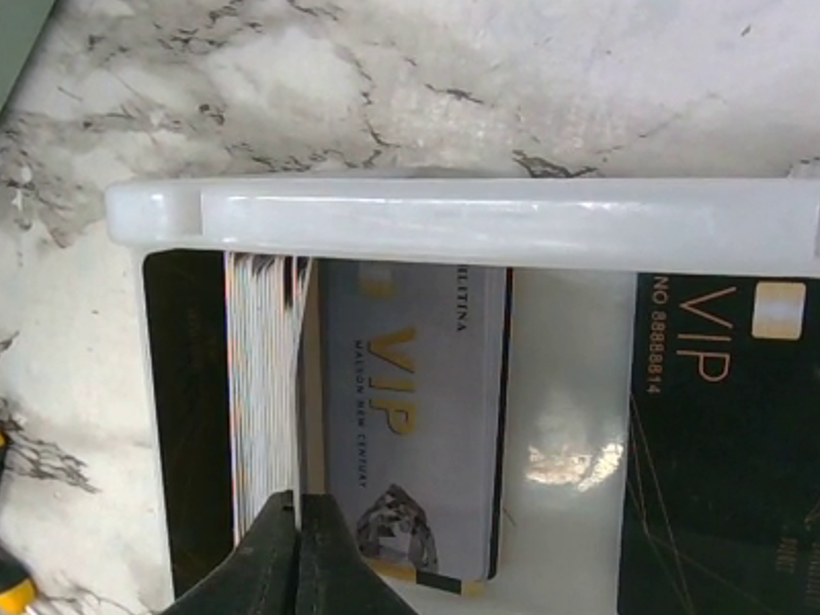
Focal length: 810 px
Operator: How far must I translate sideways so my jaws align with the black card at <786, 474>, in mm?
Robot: Maybe 97 mm right.
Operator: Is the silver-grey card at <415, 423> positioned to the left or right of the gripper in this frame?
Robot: The silver-grey card at <415, 423>? right.
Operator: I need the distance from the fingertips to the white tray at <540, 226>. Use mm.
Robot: The fingertips are 72 mm from the white tray at <540, 226>.
